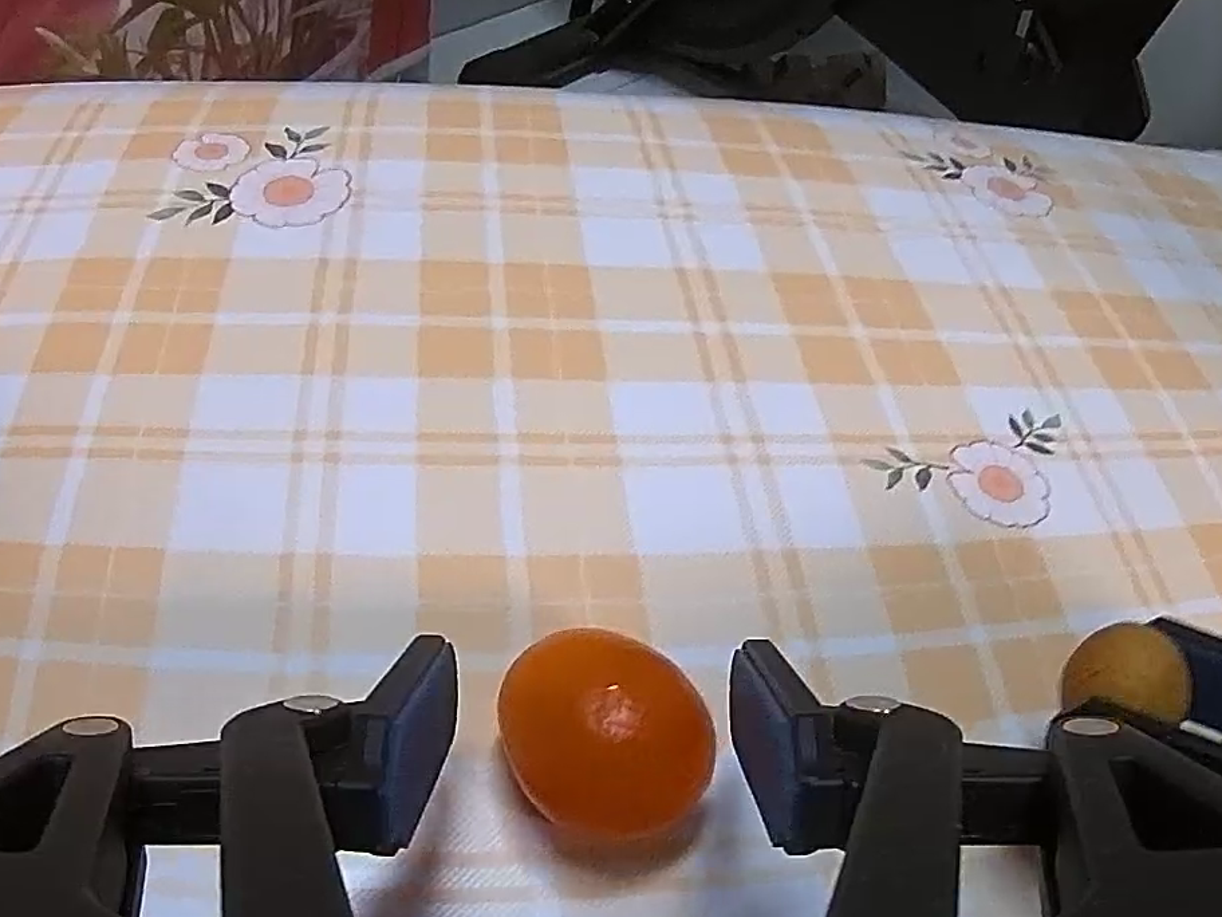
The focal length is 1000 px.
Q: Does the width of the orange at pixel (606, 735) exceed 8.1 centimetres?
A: Nope.
